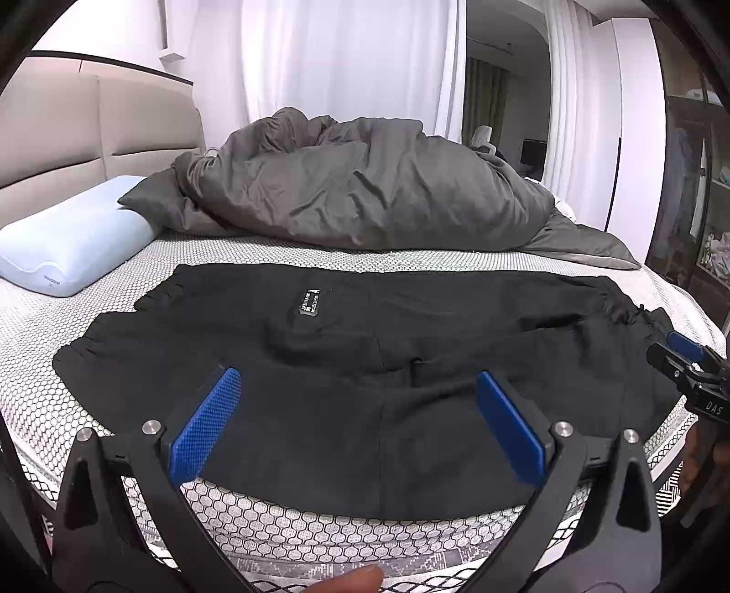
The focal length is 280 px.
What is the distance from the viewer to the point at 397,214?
22.96 inches

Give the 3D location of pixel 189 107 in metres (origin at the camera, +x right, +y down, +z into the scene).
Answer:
(-1.106, -1.210, 1.317)

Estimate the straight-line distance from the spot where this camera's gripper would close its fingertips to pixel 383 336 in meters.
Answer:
0.169

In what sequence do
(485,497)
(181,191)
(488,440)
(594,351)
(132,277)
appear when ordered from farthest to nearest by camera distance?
(181,191) → (132,277) → (594,351) → (488,440) → (485,497)

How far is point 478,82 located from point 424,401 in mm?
4129

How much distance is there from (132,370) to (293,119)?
2.838ft

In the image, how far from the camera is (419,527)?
129 millimetres

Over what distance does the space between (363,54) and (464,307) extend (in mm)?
1855

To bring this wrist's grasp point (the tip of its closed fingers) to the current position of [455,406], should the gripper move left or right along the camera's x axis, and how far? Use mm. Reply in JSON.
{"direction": "right", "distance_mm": 84}

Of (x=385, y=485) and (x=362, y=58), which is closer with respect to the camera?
(x=385, y=485)

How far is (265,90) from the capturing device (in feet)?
4.783

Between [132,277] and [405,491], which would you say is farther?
[132,277]

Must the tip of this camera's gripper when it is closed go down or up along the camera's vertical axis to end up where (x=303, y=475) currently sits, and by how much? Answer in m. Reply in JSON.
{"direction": "down", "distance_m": 0.086}

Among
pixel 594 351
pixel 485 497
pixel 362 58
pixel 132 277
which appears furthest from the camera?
pixel 362 58

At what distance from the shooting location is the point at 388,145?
616mm

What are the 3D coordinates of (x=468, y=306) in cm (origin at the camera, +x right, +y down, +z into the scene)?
(15.7, 2.3, 37.5)

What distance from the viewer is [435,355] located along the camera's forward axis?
267 mm

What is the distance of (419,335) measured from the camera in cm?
30.5

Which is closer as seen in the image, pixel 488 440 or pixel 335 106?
pixel 488 440

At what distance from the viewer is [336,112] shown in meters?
1.595

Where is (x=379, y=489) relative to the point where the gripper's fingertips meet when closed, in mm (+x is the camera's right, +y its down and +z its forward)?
(15, 94, 18)

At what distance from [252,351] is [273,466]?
12.9cm

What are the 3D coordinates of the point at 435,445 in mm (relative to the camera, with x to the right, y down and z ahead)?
(58, 116, 181)

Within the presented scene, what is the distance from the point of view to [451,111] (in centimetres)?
150.2

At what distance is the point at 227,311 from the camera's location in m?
0.319

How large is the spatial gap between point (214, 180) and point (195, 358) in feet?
1.623

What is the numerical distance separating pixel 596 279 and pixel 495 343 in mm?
533
